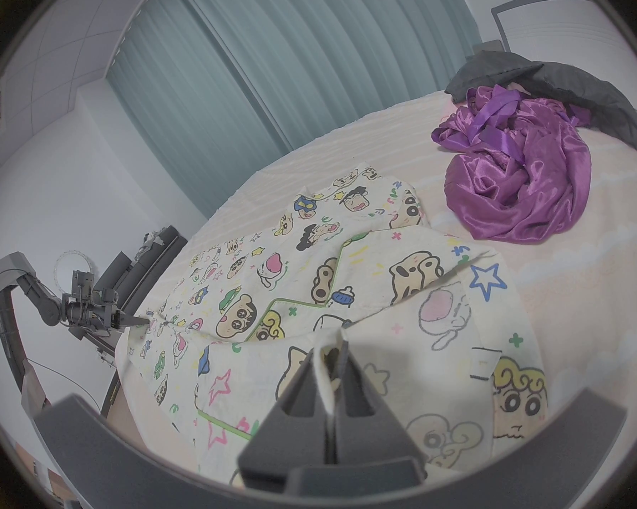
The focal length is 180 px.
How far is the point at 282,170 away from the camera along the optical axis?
0.74 meters

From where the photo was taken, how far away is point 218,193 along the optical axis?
1954 millimetres

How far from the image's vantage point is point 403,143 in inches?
12.87

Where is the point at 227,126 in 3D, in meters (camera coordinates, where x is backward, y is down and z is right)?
(-1.351, -1.144, -0.829)

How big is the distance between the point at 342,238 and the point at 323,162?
1.380 feet

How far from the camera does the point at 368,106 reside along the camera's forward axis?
1048 millimetres

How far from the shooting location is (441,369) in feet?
0.25

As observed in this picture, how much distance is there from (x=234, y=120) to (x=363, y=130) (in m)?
1.34

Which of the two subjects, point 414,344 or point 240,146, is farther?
point 240,146

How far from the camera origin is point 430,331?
0.315ft

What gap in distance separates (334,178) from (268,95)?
1.37m

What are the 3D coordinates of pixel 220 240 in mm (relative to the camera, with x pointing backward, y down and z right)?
(-481, -39, -274)

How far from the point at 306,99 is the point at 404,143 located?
48.49 inches

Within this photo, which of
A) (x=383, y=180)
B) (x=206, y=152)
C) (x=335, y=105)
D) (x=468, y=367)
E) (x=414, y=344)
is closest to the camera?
(x=468, y=367)

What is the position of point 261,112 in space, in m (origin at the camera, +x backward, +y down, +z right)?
(-1.226, -1.142, -0.467)

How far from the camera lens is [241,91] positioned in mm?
1112

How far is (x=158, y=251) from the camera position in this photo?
1714 mm

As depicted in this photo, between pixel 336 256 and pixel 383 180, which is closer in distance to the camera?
pixel 336 256

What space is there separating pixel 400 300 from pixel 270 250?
7.95 inches

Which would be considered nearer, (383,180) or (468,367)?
(468,367)

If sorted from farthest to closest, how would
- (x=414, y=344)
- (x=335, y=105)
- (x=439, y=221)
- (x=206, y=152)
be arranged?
(x=206, y=152) > (x=335, y=105) > (x=439, y=221) > (x=414, y=344)

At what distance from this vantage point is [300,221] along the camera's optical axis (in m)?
0.27

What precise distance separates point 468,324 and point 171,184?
2.86m
